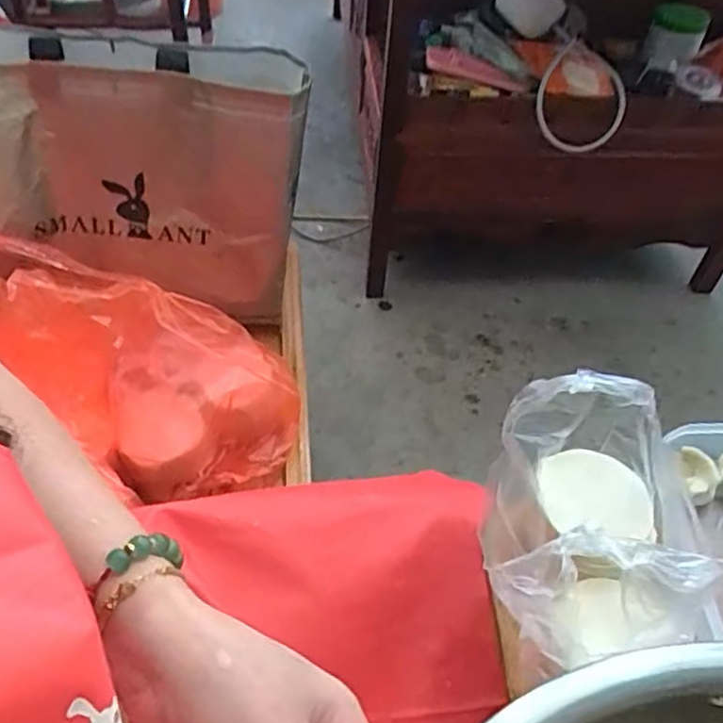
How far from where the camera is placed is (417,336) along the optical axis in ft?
4.505

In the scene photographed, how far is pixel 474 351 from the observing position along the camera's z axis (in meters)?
1.423

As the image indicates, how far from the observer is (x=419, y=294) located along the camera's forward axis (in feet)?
4.820

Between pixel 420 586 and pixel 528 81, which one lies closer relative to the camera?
pixel 420 586

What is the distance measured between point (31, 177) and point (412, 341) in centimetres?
81.8

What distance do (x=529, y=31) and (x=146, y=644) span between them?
52.75 inches

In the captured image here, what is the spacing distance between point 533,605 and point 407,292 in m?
1.126

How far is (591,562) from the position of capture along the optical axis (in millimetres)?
443

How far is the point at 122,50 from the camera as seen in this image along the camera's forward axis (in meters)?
0.714

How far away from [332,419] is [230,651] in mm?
948

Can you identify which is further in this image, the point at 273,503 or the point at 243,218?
the point at 243,218

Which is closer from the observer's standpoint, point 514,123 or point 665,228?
point 514,123

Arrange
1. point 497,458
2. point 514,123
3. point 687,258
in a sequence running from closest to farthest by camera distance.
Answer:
1. point 497,458
2. point 514,123
3. point 687,258

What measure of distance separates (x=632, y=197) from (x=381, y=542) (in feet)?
3.253

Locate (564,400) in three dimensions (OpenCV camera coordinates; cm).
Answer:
(12.9, 2.5, 45.3)

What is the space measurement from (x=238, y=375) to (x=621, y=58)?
3.647ft

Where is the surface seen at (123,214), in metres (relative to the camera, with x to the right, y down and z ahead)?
(-0.247, -0.152, 0.728)

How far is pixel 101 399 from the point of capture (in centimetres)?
59.6

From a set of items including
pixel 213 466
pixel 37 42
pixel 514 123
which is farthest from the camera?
pixel 514 123

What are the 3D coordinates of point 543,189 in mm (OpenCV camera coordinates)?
(327, -308, 1289)

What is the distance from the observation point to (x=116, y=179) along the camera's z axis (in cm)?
71.5

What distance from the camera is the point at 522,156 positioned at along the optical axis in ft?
3.991

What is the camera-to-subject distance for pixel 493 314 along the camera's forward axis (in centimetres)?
143.3
